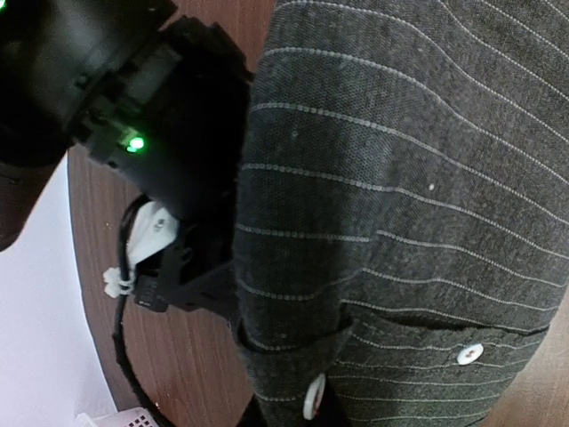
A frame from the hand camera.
Input: In three-dimensional space, how far apart are the surface at column 155, row 189 and the surface at column 168, row 317?
Output: 11 inches
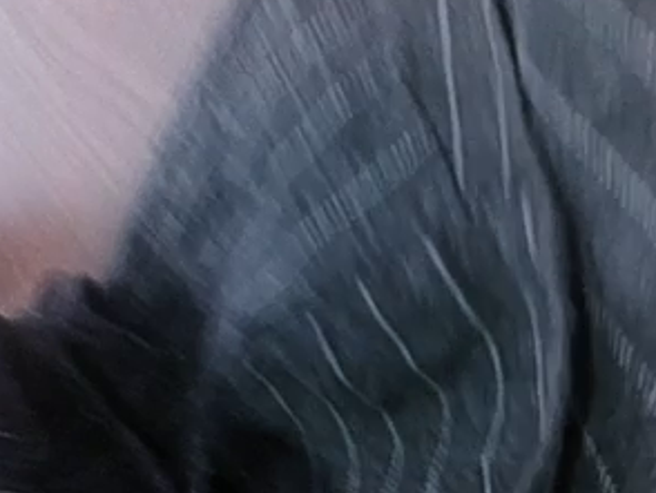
Input: In three-dimensional space, how far apart are the surface at column 378, row 389 and the surface at column 630, row 166?
Output: 2 inches
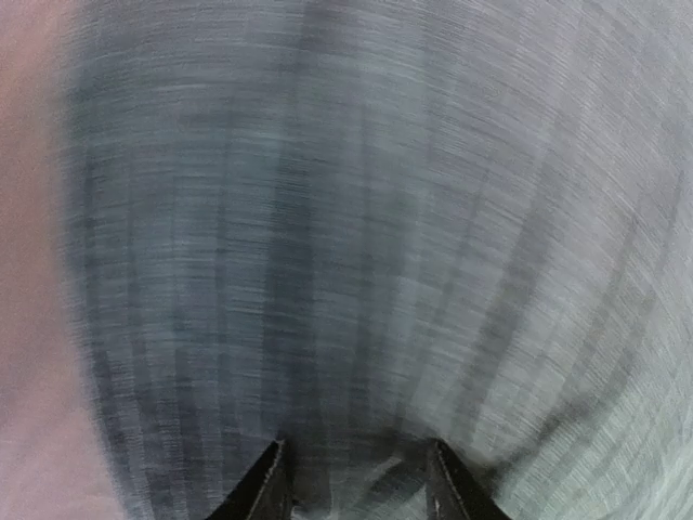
Input: In three-dimensional space, how far apart are the surface at column 102, row 273 and the surface at column 108, row 62?
Output: 2 inches
